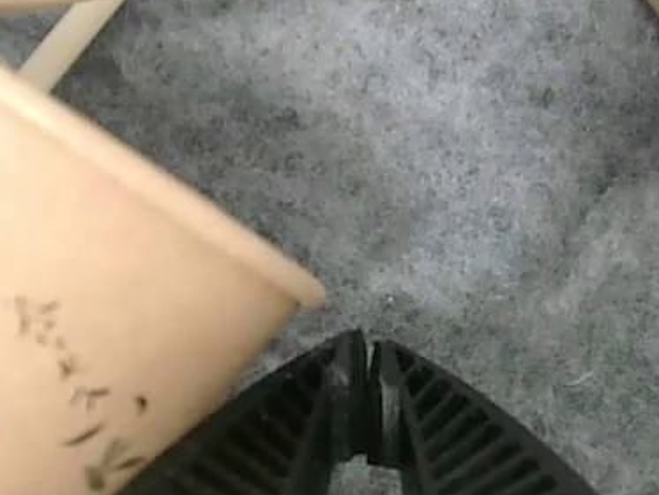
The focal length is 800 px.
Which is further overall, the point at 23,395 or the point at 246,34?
the point at 246,34

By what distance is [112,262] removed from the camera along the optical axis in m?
0.08

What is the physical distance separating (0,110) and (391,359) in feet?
0.22

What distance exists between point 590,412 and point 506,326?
0.02 meters

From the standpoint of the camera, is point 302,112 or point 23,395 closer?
point 23,395

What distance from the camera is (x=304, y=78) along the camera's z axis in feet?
0.49

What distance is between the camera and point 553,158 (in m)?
0.15

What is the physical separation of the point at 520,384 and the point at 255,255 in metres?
0.07

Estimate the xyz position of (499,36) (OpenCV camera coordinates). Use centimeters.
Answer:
(3.4, -4.2, 15.6)

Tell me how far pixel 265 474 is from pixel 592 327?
0.259 feet

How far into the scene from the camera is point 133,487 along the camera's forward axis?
0.09m

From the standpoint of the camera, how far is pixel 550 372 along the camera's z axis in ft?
0.48

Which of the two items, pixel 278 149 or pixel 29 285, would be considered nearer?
pixel 29 285

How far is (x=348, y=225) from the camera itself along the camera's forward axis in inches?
5.78

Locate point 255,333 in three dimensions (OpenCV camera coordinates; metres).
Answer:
(-0.009, 0.010, 0.098)

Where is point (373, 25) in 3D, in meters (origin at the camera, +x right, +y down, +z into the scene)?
(0.008, -0.043, 0.153)

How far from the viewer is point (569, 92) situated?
0.513ft

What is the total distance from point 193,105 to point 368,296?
4.6cm

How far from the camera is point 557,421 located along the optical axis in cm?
14.6

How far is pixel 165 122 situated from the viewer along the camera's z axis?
0.475ft

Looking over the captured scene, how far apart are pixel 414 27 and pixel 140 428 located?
0.10 metres
